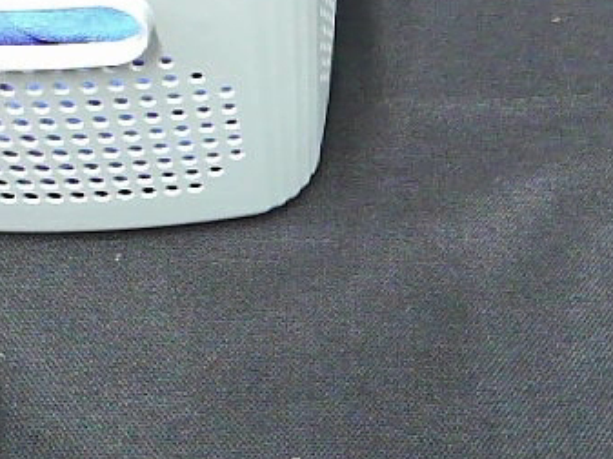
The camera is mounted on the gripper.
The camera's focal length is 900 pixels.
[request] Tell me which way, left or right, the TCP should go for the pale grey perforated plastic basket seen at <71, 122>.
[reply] Left
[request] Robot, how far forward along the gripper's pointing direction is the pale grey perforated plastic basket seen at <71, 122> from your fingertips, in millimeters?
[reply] 239 millimeters
